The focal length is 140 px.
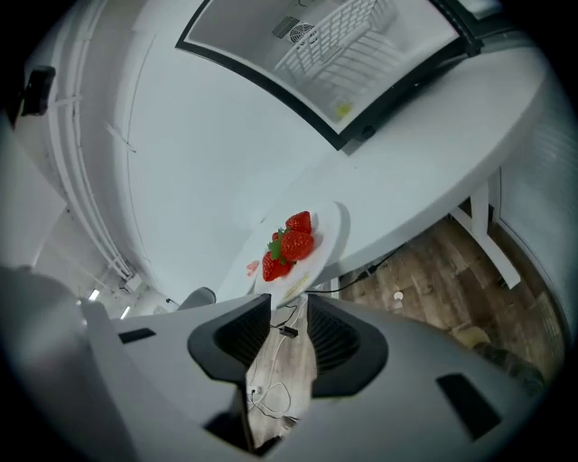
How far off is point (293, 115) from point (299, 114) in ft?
1.279

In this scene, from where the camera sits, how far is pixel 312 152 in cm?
56.1

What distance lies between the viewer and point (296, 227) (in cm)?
15.7

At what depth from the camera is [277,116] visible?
1.597 ft

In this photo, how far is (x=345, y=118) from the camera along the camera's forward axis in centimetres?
19.2

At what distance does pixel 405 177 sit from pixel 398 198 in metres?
0.027

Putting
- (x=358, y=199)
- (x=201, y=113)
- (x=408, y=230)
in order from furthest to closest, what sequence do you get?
(x=201, y=113)
(x=358, y=199)
(x=408, y=230)

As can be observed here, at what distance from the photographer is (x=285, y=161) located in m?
0.612

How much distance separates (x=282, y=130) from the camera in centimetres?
52.3

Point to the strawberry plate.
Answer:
(318, 242)

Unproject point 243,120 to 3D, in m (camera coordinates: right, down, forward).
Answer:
(-0.211, -0.503, 0.515)

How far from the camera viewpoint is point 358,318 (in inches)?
2.49

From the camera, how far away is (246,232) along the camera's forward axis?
3.196ft

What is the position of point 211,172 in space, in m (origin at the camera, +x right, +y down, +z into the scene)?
(-0.460, -0.336, 0.717)

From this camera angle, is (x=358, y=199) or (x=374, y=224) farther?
(x=358, y=199)

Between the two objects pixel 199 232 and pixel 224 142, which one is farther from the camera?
pixel 199 232

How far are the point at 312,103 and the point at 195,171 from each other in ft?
2.779

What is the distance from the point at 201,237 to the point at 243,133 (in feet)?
3.251
